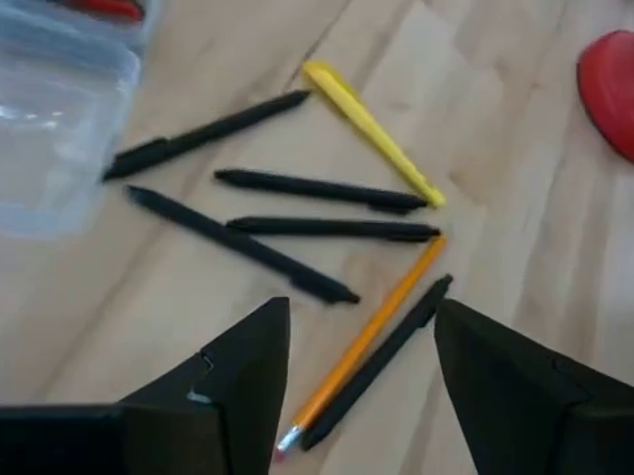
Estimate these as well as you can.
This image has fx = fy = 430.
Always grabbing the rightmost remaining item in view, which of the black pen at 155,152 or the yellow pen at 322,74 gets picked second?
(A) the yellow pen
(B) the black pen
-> B
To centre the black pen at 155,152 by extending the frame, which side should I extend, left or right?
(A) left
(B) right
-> A
